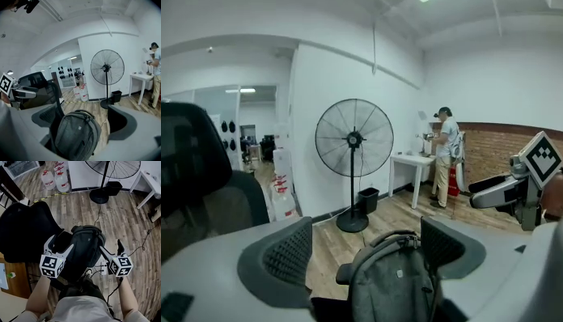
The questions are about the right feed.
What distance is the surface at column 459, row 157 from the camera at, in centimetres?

Around 144.8 cm.

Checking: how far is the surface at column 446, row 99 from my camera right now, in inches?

Approximately 76.6 in.

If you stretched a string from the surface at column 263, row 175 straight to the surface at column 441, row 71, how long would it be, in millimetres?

The distance is about 5148 mm.

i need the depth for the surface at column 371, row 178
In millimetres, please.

I'd say 1863 mm.

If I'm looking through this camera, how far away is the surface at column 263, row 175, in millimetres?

Roughly 3029 mm.

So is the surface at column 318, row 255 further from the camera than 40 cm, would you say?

Yep.

